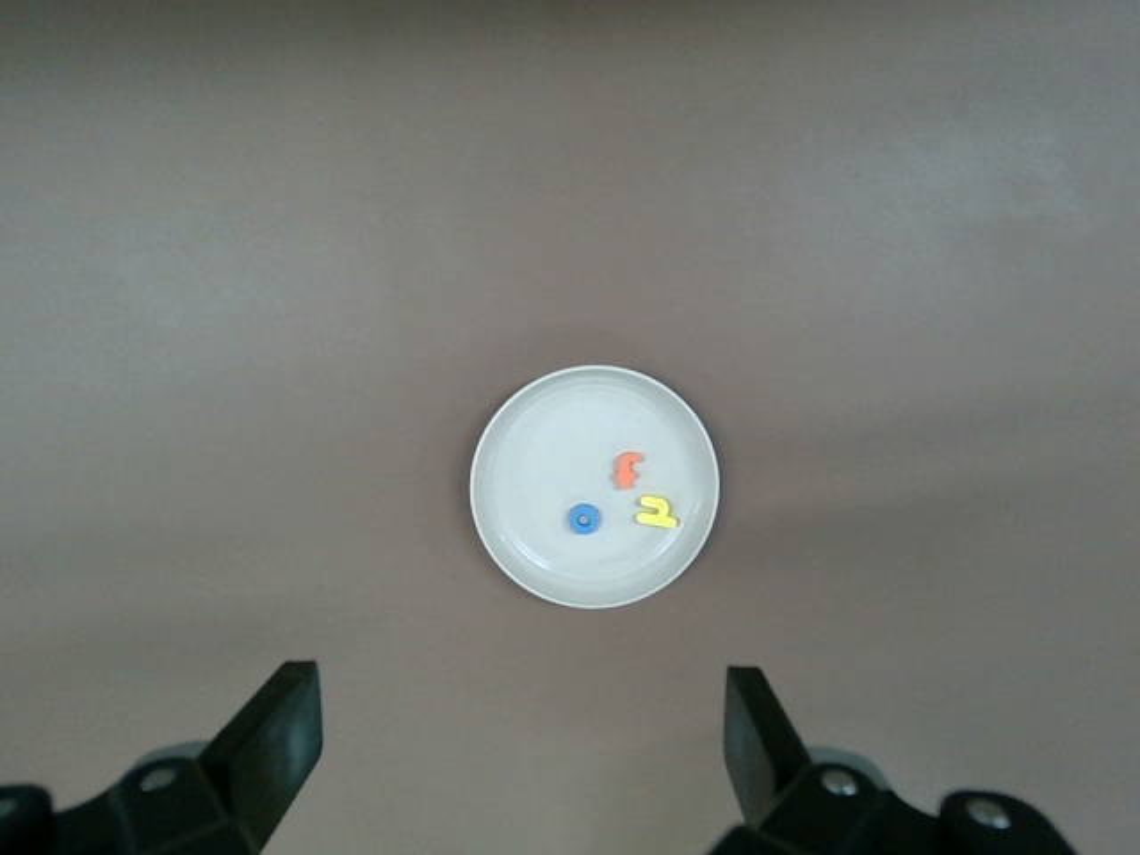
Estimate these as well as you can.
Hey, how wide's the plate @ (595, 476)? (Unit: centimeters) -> 19.8 cm, roughly.
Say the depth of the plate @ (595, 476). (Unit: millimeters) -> I'd estimate 568 mm.
